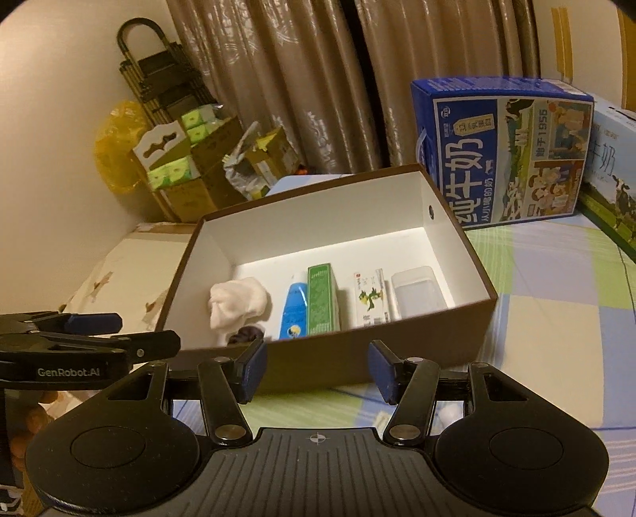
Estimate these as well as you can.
From the camera's viewpoint, the closer of point column 119, row 237 and point column 274, row 160 is point column 274, row 160.
From the look of it, point column 72, row 328 is 0.180 meters from the camera.
Of point column 464, row 121 and point column 556, row 372, the one with the larger depth is point column 464, row 121.
Point column 455, row 117 lies at roughly 0.297 meters from the camera.
